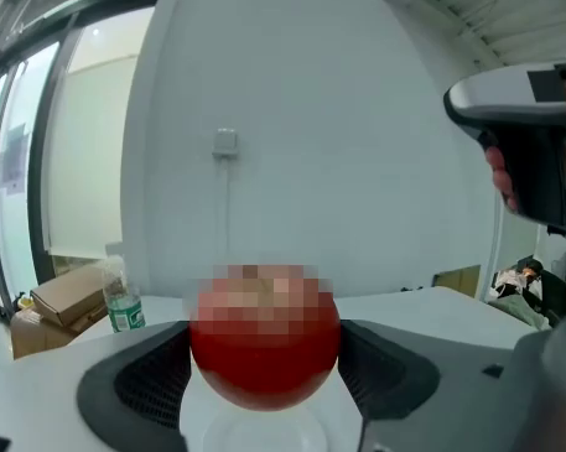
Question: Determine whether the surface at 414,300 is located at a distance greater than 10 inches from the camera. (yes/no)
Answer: yes

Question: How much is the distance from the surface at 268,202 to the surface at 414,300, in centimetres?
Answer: 61.2

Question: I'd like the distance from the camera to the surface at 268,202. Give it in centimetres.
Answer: 63.7

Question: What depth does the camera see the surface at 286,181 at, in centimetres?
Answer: 64.3

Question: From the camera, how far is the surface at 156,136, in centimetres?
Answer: 52.4

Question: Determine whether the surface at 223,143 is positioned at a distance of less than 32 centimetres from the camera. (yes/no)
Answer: no

